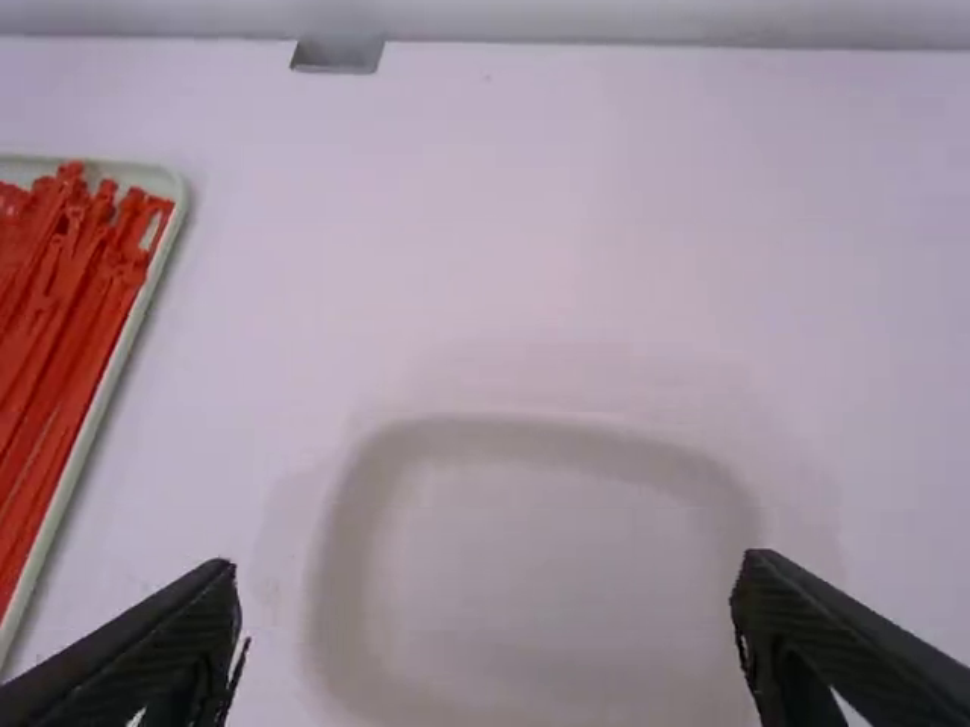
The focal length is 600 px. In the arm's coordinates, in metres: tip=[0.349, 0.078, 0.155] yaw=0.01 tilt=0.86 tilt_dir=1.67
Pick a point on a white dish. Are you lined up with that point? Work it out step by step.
White dish: pixel (531, 561)
Going straight down, the gripper lands at: (536, 608)
Gap right in the picture ≈ -0.002 m
Gap up in the picture ≈ 0.020 m
Picture right, in the arm's axes = (cos(yaw), sin(yaw)) = (cos(0.01), sin(0.01)) = (1.000, 0.010)
Picture up, in the arm's axes = (-sin(yaw), cos(yaw)) = (-0.010, 1.000)
Move = gap right × picture right + gap up × picture up = -0.002 × (1.000, 0.010) + 0.020 × (-0.010, 1.000) = (-0.002, 0.020) m
Goal = tip + move = (0.349, 0.078) + (-0.002, 0.020) = (0.347, 0.098) m
Length of the move = √((-0.002)² + 0.020²) = 0.02010 m
Lined up (within 0.02 m)? 0.02010 ≥ 0.02, so no
